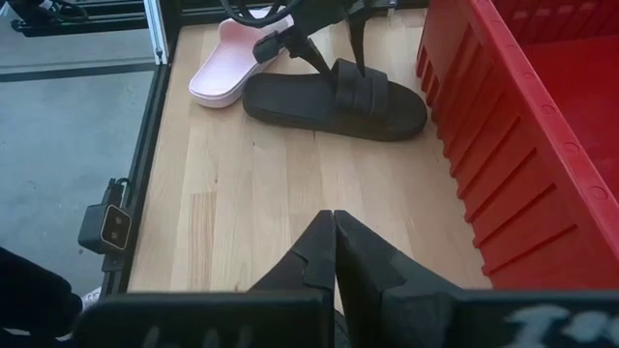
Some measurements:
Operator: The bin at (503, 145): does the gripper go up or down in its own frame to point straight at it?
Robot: down
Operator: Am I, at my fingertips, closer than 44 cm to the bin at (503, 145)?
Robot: yes
